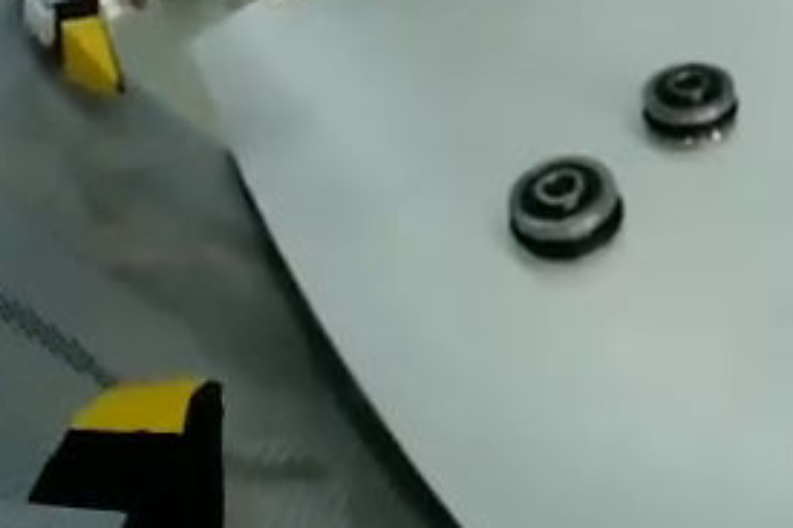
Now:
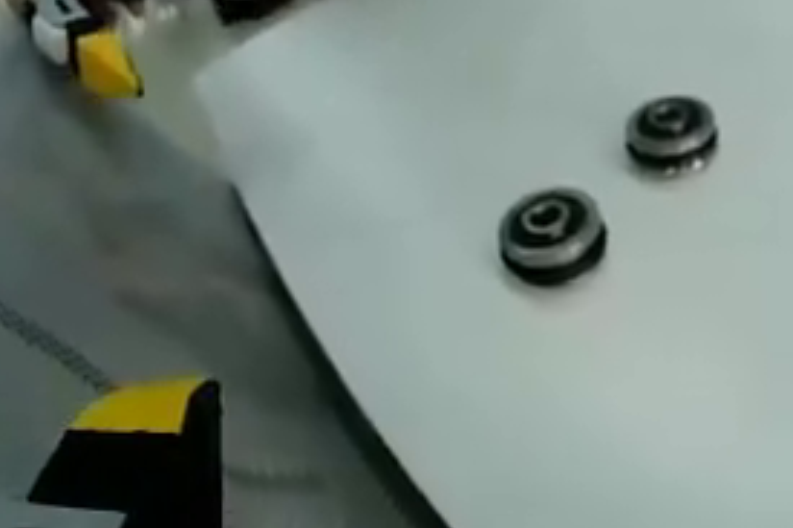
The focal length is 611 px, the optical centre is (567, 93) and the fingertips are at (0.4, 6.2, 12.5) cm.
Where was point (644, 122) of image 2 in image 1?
[662, 89]
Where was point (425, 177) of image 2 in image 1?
[430, 145]
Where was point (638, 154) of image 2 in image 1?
[655, 122]
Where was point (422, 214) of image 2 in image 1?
[427, 185]
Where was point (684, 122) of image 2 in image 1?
[704, 90]
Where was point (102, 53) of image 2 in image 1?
[86, 41]
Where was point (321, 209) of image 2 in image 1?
[322, 180]
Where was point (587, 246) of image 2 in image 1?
[602, 220]
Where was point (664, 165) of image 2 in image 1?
[682, 135]
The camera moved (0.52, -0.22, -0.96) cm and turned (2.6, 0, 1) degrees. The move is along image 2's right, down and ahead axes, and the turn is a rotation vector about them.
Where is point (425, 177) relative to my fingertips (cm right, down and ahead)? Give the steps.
Same point in image 1: (430, 145)
Lens distortion: small
Without the rotation = (430, 145) rotated by (-2.6, 0, -1) degrees = (430, 175)
Disparity in x = 430 − 425 = 5 px, too small to triangulate
Depth by eye ≈ 31.9 cm
Right of the camera ≈ -7.6 cm
Down from the camera ≈ 4.5 cm
From the fingertips = (right, down, depth) − fingertips = (-7.6, 4.5, 31.9) − (0.4, 6.2, 12.5) = (-8.0, -1.7, 19.4) cm
Is that point where the fingertips would close? no
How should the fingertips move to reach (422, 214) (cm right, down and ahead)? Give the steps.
Same point in image 1: (427, 185)
Lens distortion: small
Without the rotation = (427, 185) rotated by (-2.6, 0, -1) degrees = (428, 216)
Disparity in x = 428 − 422 = 6 px, too small to triangulate
Depth by eye ≈ 29.3 cm
Right of the camera ≈ -7.2 cm
Down from the camera ≈ 6.0 cm
From the fingertips = (right, down, depth) − fingertips = (-7.2, 6.0, 29.3) − (0.4, 6.2, 12.5) = (-7.6, -0.2, 16.8) cm
Is that point where the fingertips would close? no
